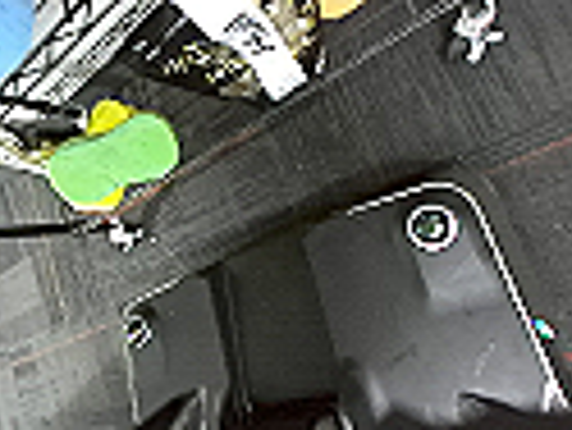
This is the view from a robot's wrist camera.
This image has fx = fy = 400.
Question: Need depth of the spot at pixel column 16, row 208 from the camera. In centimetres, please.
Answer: Around 132.6 centimetres

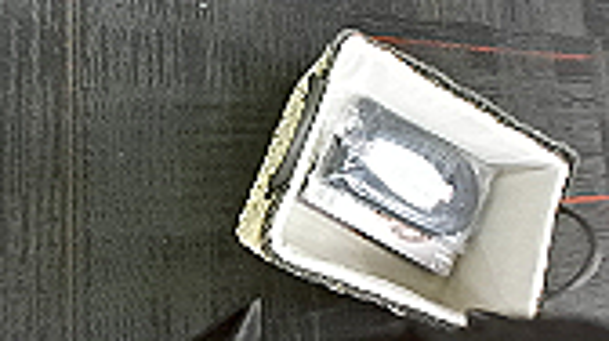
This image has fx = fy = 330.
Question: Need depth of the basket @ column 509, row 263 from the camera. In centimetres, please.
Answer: Around 46.3 centimetres

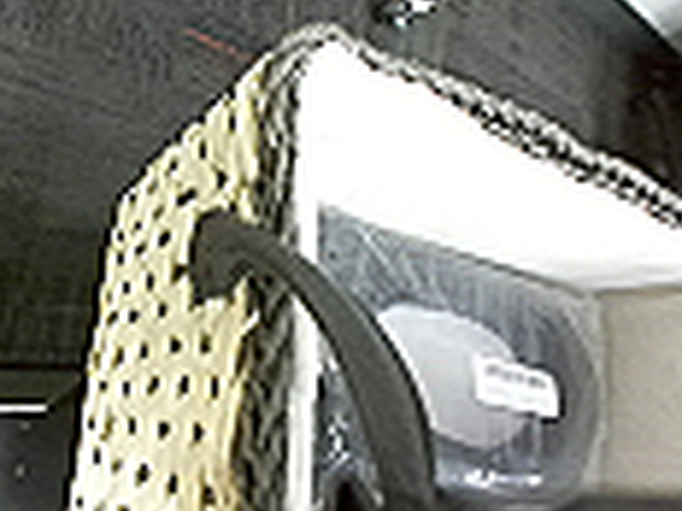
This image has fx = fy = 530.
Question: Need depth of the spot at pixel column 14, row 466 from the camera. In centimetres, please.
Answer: Around 39.3 centimetres

